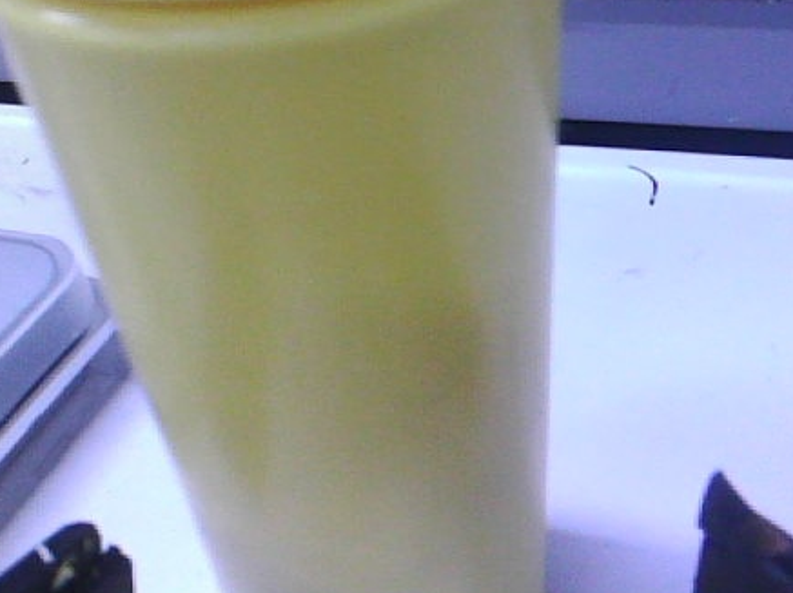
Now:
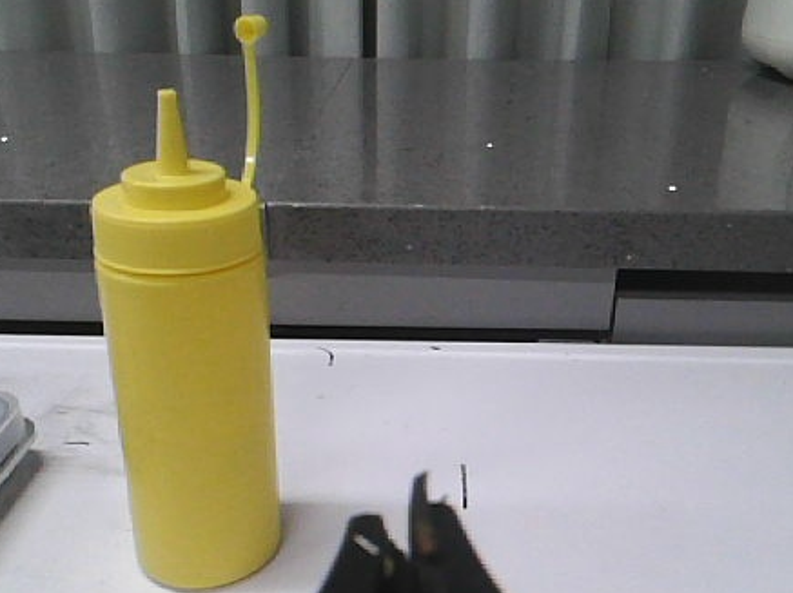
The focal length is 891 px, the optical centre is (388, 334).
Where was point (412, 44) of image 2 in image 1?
out of view
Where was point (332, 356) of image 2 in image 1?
[657, 184]
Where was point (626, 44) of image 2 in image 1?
out of view
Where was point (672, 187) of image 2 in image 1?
out of view
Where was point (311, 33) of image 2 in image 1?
out of view
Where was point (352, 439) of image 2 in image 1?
[697, 379]
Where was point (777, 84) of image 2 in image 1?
out of view
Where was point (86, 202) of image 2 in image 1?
out of view
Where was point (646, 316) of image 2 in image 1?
out of view
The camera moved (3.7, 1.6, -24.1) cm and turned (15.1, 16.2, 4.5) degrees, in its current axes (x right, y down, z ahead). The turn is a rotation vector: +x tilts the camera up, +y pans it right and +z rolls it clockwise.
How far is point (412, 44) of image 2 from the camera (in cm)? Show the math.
In image 1: out of view, so can't triangulate
Depth ≈ 111.6 cm
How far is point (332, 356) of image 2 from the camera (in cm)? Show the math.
In image 1: (657, 184)
Lens distortion: small
Without the rotation = (657, 184) rotated by (-15.1, -16.2, -4.5) degrees = (392, 413)
Shift in x = 392 − 332 = 60 px
Pixels from centre = 392 − 388 = 4 px
Depth = (focal length × move right − pixels from centre × move ahead) ÷ shift = (891 × 3.7 − 4 × (-24.1)) ÷ 60 = (3296.7 − (-96.4)) ÷ 60 = 3393.1 ÷ 60 = 56.6 cm
